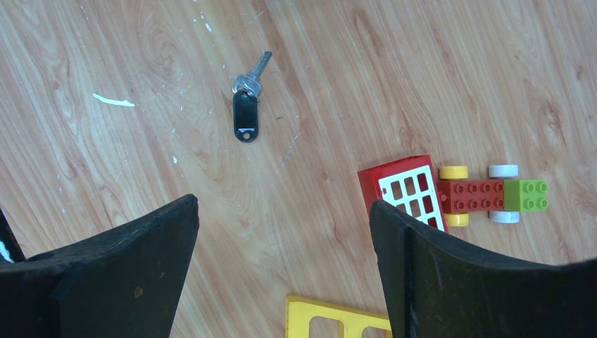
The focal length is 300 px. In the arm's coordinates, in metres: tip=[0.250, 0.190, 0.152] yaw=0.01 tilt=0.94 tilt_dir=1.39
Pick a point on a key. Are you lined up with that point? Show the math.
Key: pixel (247, 81)
Spot straight below the gripper: (253, 192)
Offset right in the picture ~ -0.007 m
Offset up in the picture ~ 0.103 m
Picture right, in the arm's axes = (cos(yaw), sin(yaw)) = (cos(0.01), sin(0.01)) = (1.000, 0.010)
Picture up, in the arm's axes = (-sin(yaw), cos(yaw)) = (-0.010, 1.000)
Move = offset right * picture right + offset up * picture up = -0.007 * (1.000, 0.010) + 0.103 * (-0.010, 1.000) = (-0.008, 0.103) m
Target = tip + move = (0.250, 0.190) + (-0.008, 0.103) = (0.242, 0.293) m
Distance to move = sqrt((-0.008)**2 + 0.103**2) = 0.103 m
Lined up (within 0.02 m)? 0.103 >= 0.02, so no
